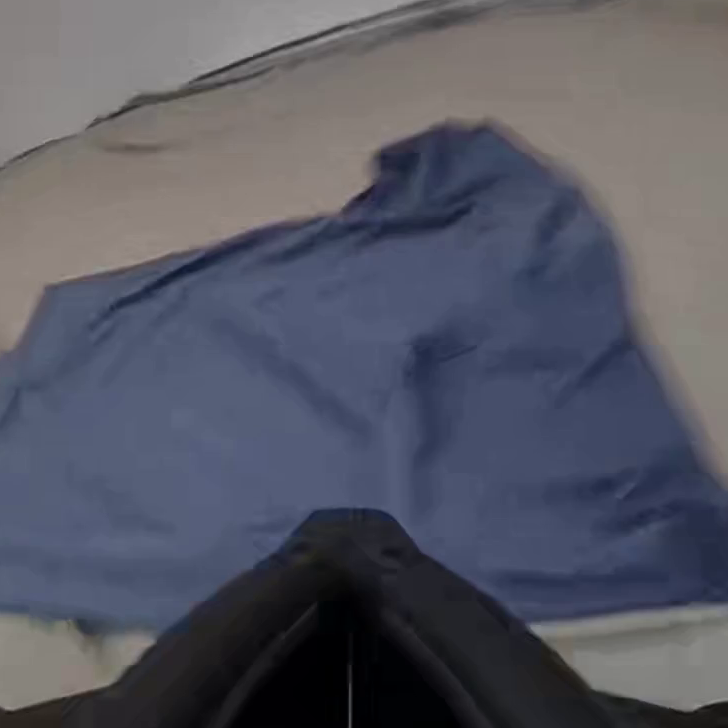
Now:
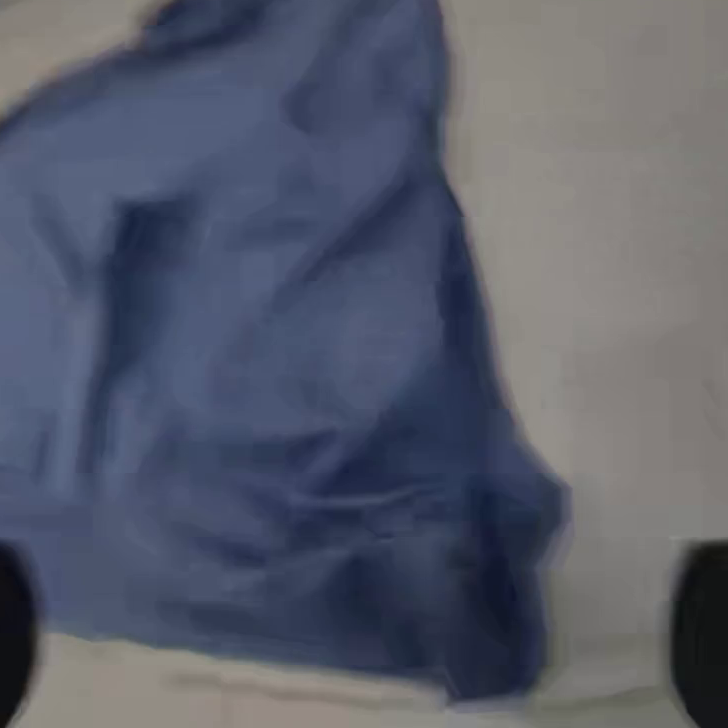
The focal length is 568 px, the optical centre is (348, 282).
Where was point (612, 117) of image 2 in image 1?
out of view
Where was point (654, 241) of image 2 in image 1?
out of view
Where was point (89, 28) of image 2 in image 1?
[278, 189]
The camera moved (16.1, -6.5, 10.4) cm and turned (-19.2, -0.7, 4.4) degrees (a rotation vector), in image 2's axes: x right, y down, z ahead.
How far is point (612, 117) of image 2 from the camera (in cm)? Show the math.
Same point in image 1: out of view, so can't triangulate
Depth ≈ 22.1 cm
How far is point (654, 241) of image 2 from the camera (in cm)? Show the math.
Same point in image 1: out of view, so can't triangulate
Depth ≈ 19.1 cm
